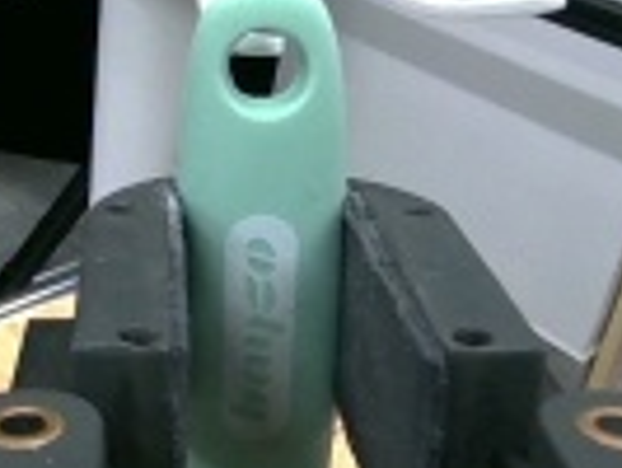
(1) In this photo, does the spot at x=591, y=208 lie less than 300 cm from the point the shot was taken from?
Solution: Yep.
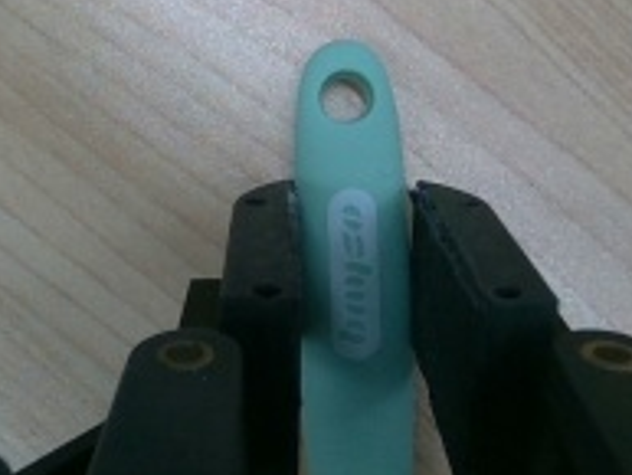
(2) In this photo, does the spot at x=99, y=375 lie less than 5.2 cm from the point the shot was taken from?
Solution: Nope.
